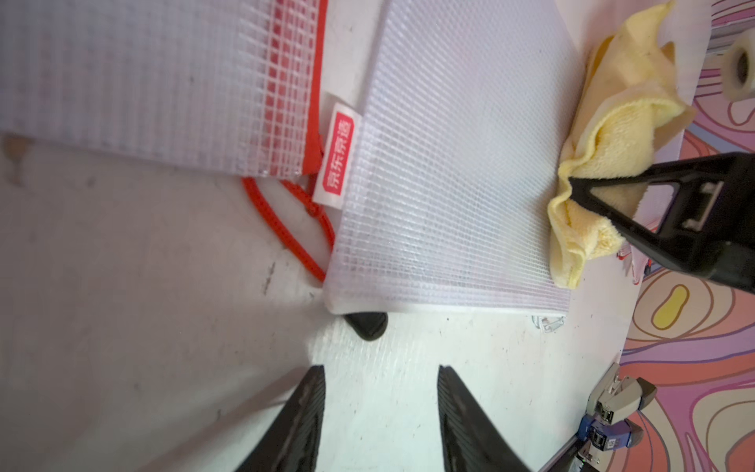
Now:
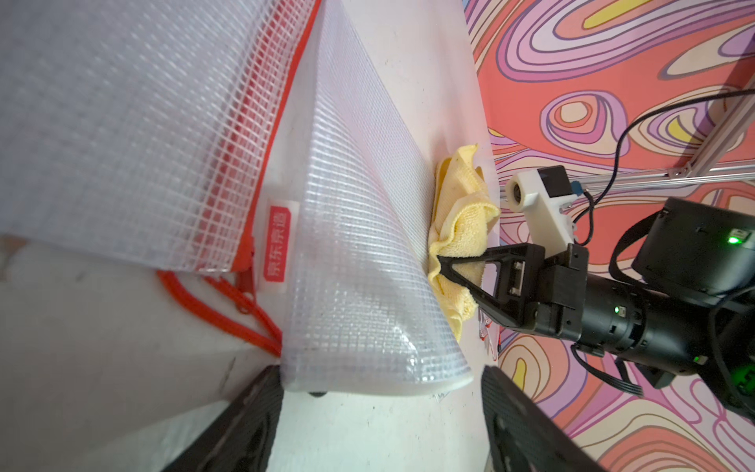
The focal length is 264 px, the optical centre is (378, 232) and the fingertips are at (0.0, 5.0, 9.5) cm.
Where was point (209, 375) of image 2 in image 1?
[249, 277]
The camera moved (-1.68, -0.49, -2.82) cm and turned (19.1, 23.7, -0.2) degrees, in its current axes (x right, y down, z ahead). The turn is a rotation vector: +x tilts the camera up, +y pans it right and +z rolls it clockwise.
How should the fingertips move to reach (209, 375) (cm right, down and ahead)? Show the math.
Same point in image 1: (249, 277)
Lens distortion: small
Corrected for the turn = (249, 277) rotated by (-19.1, -23.7, 0.2) degrees = (21, 422)
Shift in x = 21 - 209 = -188 px
Pixels from centre = 21 - 378 = -357 px
Depth = (focal length * move right - pixels from centre * move ahead) / shift = (264 * (-1.68) - (-357) * (-2.82)) / (-188) = (-443.52 - 1006.74) / (-188) = -1450.26 / (-188) = 7.7 cm
Right of the camera: about -5.0 cm
Down from the camera: about 3.9 cm
From the fingertips = (right, down, depth) - fingertips = (-5.0, 3.9, 7.7) - (0.0, 5.0, 9.5) = (-5.0, -1.1, -1.8) cm
Between the fingers? no
